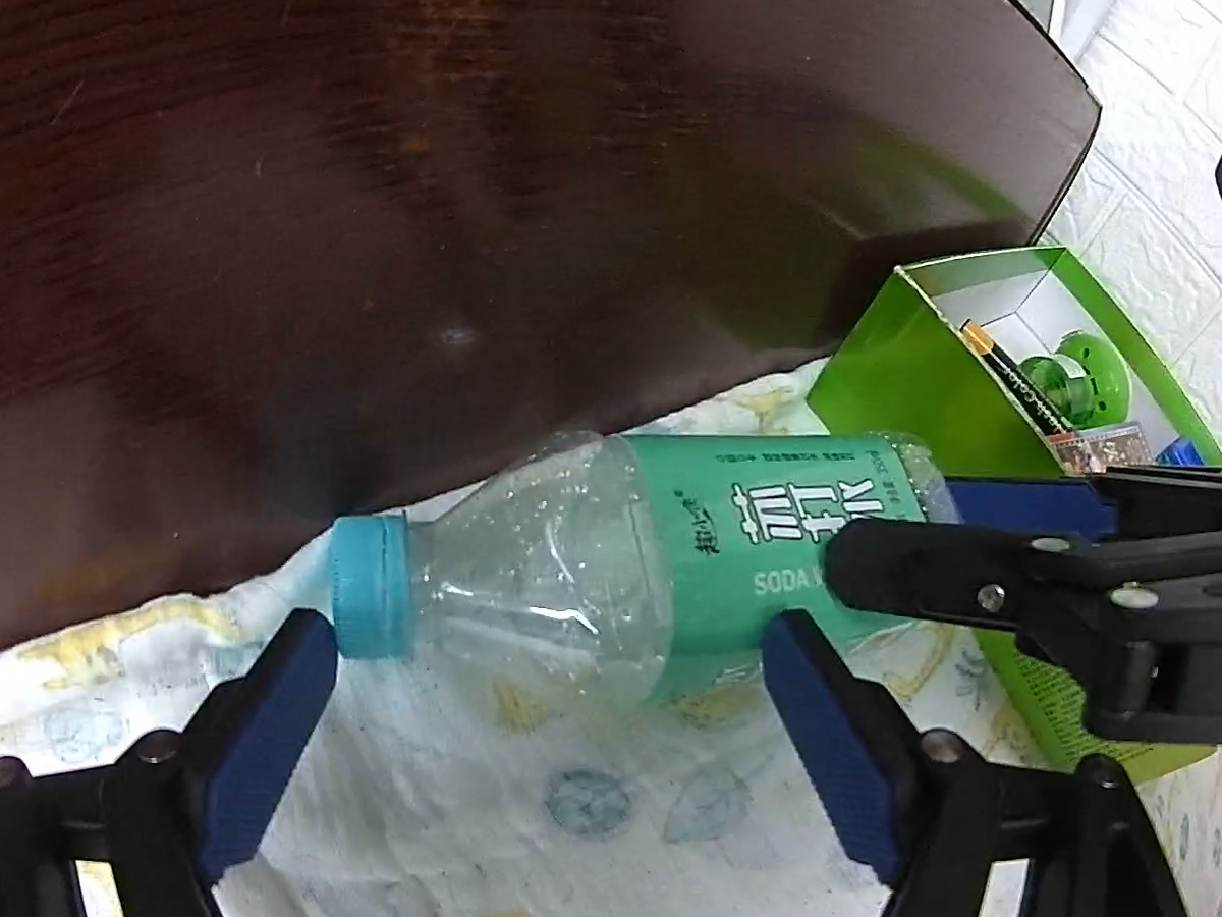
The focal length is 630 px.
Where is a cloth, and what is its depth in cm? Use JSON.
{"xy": [494, 900], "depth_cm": 10.8}
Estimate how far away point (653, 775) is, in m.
0.13
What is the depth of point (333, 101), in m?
0.06
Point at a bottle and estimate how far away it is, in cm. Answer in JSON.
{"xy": [624, 574], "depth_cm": 11.2}
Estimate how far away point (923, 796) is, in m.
0.06
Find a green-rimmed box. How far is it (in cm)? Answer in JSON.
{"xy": [901, 376], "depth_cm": 18.3}
